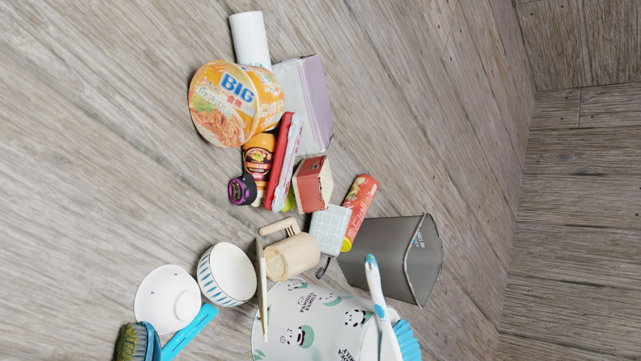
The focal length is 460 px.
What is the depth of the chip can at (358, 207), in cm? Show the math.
Edges: (373, 177), (340, 251)
True size across the view ≈ 21.1 cm
Apparent size = √((373 - 340)² + (251 - 177)²) = 81 px
Depth = focal length × true size / apparent size = 460 × 21.1 / 81 = 119.8 cm
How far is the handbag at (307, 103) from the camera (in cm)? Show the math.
Edges: (291, 58), (319, 155)
True size across the view ≈ 21.9 cm
Apparent size = √((319 - 291)² + (155 - 58)²) = 101 px
Depth = focal length × true size / apparent size = 460 × 21.9 / 101 = 99.7 cm
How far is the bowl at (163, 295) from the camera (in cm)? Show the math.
Edges: (166, 264), (166, 334)
True size across the view ≈ 11.6 cm
Apparent size = 334 - 264 = 70 px
Depth = focal length × true size / apparent size = 460 × 11.6 / 70 = 76.2 cm
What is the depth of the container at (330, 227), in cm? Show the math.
Edges: (336, 205), (321, 253)
True size across the view ≈ 11.9 cm
Apparent size = √((336 - 321)² + (253 - 205)²) = 50 px
Depth = focal length × true size / apparent size = 460 × 11.9 / 50 = 109.5 cm
